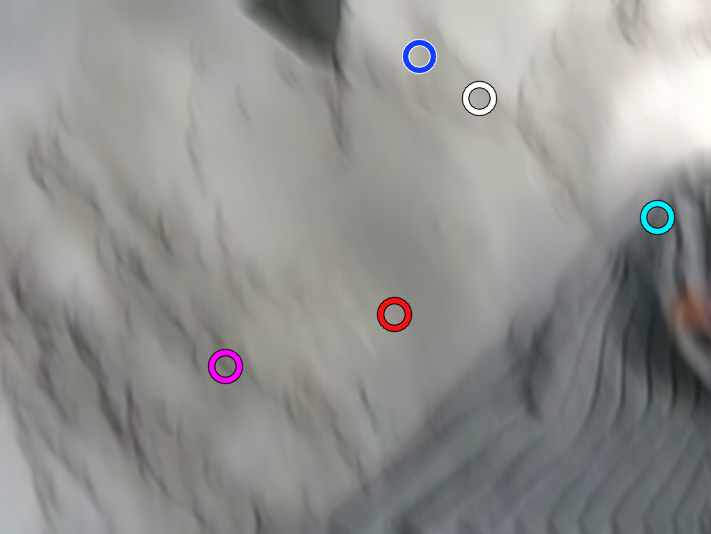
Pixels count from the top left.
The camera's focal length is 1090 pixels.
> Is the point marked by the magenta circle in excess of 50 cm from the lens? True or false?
False
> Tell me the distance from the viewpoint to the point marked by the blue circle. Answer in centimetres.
20.3 cm
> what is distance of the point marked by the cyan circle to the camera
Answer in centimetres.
21.0 cm
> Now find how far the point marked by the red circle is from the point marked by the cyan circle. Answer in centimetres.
5.7 cm
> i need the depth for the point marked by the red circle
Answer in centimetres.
19.8 cm
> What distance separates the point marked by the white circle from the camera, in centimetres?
20.8 cm
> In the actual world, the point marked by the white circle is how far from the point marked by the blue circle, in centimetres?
1.5 cm
